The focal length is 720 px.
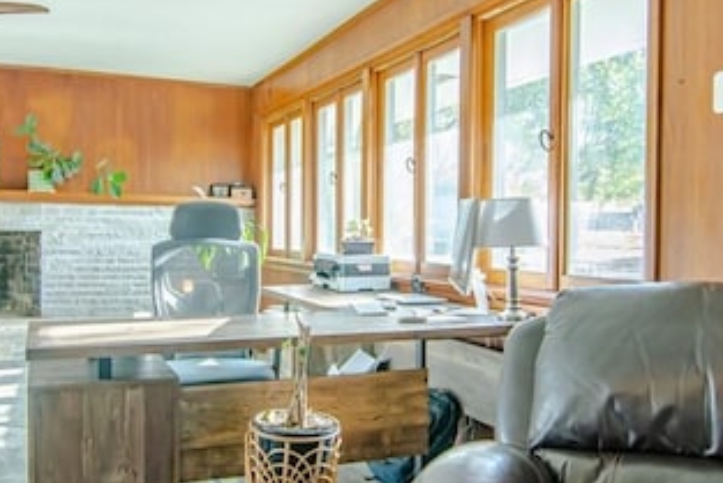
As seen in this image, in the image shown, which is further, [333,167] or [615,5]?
[333,167]

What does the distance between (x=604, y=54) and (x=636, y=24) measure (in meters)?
0.17

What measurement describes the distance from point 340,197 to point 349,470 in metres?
2.14

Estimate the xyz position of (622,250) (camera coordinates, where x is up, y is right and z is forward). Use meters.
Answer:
(-0.03, 0.93, 2.63)

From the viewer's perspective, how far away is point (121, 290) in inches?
251

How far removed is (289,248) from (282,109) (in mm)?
1191

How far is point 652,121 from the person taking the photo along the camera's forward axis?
240 cm

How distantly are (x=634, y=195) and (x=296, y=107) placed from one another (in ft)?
12.0

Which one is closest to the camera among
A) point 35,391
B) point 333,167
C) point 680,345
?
point 680,345

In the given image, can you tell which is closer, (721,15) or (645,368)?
(645,368)

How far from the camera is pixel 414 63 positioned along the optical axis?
407cm

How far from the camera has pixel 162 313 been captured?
3243 millimetres

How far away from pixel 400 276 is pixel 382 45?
54.2 inches

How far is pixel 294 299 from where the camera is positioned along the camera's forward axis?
3678mm

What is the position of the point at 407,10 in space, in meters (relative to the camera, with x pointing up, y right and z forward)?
(1.27, 0.24, 3.98)

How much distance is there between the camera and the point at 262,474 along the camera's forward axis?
1831 millimetres

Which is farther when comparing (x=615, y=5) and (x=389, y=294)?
(x=389, y=294)

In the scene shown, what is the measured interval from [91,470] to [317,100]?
3.84 m

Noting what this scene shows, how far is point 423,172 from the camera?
3924mm

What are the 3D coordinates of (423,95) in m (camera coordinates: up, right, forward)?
(0.79, 0.33, 3.94)

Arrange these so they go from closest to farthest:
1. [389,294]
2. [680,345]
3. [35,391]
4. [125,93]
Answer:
[680,345] → [35,391] → [389,294] → [125,93]

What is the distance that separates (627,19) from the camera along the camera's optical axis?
8.73 feet

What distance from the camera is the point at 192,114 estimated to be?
270 inches
